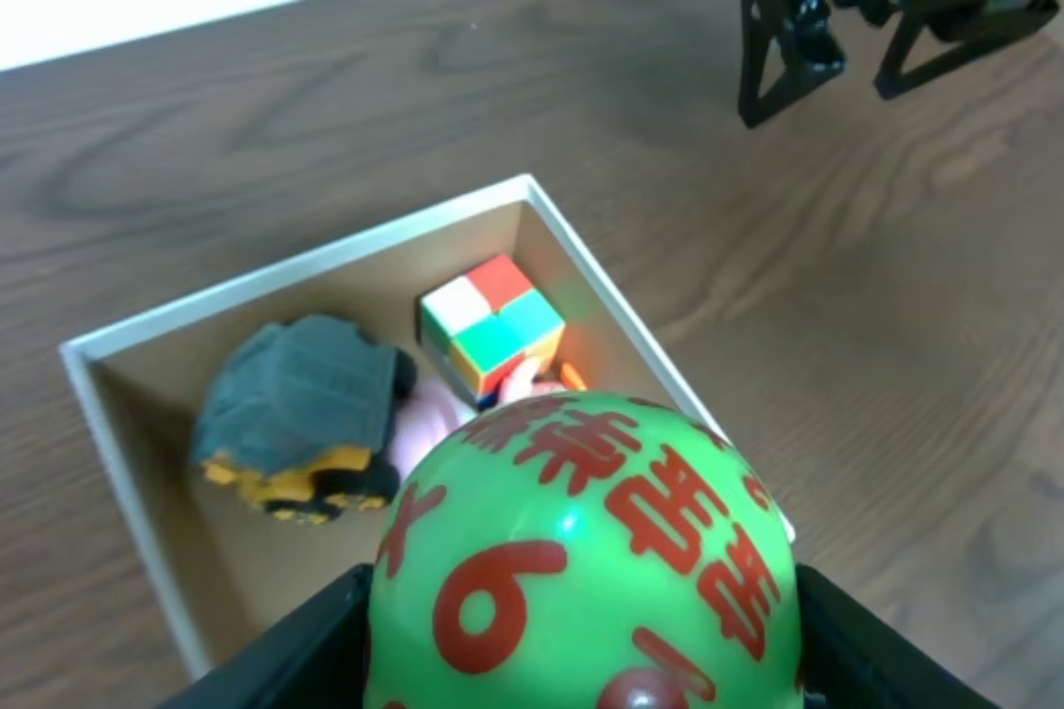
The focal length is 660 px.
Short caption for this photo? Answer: Gripper holding a ball over a toy box
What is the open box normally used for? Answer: Storing or holding small items
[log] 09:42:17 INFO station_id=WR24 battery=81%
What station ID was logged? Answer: The logged station ID is WR24.
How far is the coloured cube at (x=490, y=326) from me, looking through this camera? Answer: Approx. 11.9 in
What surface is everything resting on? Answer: A dark wood-grain surface
